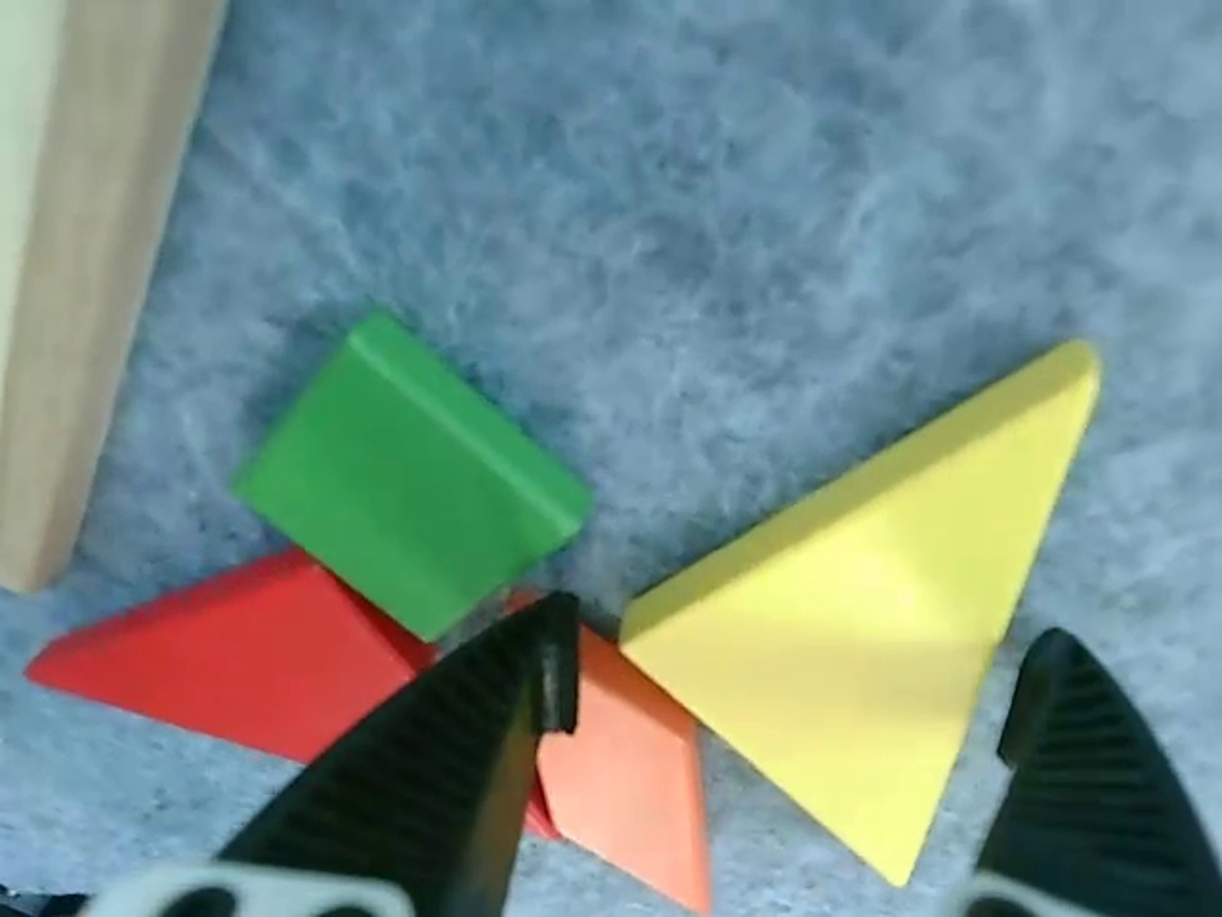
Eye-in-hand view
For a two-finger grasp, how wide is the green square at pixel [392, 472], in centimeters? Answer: 3.5 centimeters
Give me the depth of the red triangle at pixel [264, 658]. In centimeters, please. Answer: 13.2 centimeters
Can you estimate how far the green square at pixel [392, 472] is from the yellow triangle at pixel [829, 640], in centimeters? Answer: 6.0 centimeters
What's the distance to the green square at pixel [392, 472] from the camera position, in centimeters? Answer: 10.7 centimeters
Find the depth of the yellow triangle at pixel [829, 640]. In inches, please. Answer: 4.5 inches
